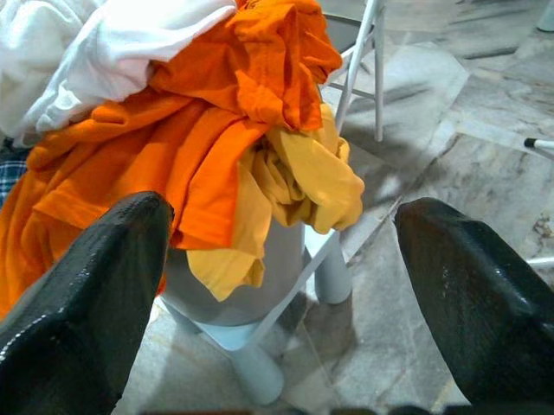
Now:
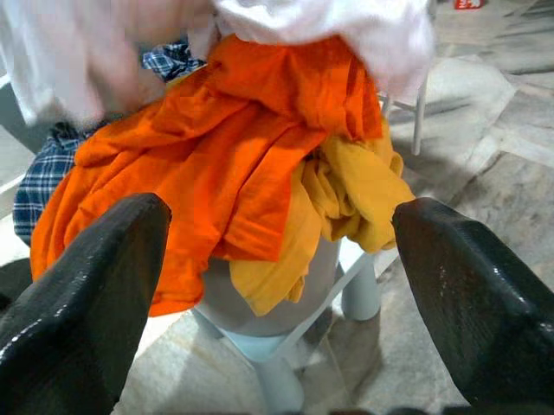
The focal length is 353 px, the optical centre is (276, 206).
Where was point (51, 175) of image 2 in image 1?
[4, 181]
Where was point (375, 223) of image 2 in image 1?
[323, 205]
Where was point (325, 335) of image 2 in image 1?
[301, 320]
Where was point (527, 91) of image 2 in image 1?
[479, 74]
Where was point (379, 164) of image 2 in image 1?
[323, 151]
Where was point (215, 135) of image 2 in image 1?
[163, 132]
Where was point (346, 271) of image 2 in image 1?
[313, 257]
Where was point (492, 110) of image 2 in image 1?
[449, 94]
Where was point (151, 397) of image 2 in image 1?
[133, 397]
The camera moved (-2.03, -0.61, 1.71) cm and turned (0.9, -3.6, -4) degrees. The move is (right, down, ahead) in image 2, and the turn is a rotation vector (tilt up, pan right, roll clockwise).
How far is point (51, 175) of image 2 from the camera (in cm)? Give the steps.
Same point in image 1: (4, 181)
Lens distortion: small
Without the rotation = (4, 181) rotated by (-0.9, 3.6, 4) degrees = (40, 170)
Disparity in x = 40 - 51 = -11 px
Pixels from centre = 40 - 276 = -236 px
Depth = (focal length · move right - pixels from centre · move ahead) / disparity = (353 · (-2.03) - (-236) · 1.71) / (-11) = (-716.59 - (-403.56)) / (-11) = -313.03 / (-11) = 28.5 cm
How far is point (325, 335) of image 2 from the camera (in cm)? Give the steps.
Same point in image 1: (301, 320)
Lens distortion: small
Without the rotation = (301, 320) rotated by (-0.9, 3.6, 4) degrees = (315, 329)
Disparity in x = 315 - 325 = -10 px
Pixels from centre = 315 - 276 = 39 px
Depth = (focal length · move right - pixels from centre · move ahead) / disparity = (353 · (-2.03) - 39 · 1.71) / (-10) = (-716.59 - 66.69) / (-10) = -783.28 / (-10) = 78.3 cm
